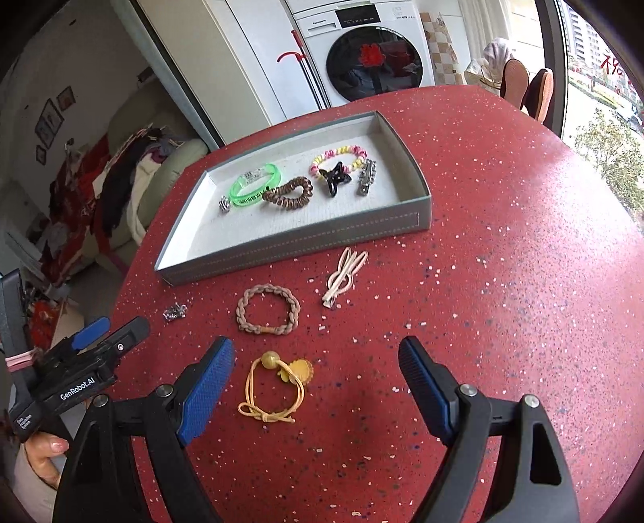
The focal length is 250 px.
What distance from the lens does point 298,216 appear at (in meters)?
0.253

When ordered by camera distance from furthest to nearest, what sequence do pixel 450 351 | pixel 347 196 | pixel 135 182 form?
pixel 135 182
pixel 347 196
pixel 450 351

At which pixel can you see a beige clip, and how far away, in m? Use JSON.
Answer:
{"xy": [344, 276], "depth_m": 0.195}

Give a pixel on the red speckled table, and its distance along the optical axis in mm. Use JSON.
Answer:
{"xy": [503, 282], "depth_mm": 146}

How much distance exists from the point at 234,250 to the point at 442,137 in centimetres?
29.9

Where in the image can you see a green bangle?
(254,187)

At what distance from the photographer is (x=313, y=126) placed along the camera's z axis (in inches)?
12.25

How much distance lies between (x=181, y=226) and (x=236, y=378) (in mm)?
223

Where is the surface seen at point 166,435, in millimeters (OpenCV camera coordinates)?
(-43, 46, 50)

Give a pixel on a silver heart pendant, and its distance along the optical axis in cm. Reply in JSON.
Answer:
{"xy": [175, 312], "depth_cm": 23.9}

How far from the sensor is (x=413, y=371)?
0.093 m

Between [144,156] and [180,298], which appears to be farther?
[144,156]

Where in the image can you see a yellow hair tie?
(274, 386)

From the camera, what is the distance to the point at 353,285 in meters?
0.191

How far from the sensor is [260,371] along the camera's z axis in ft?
0.576

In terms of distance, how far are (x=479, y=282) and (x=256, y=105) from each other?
1120mm

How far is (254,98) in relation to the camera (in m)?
0.860

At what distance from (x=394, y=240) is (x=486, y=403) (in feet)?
0.520

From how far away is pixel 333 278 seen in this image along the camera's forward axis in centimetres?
19.9

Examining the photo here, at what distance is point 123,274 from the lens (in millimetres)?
1127

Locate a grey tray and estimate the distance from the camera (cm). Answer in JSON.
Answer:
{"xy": [290, 246], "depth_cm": 21.2}

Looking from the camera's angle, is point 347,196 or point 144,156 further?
point 144,156

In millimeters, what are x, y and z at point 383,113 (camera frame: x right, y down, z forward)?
(119, -281, 354)
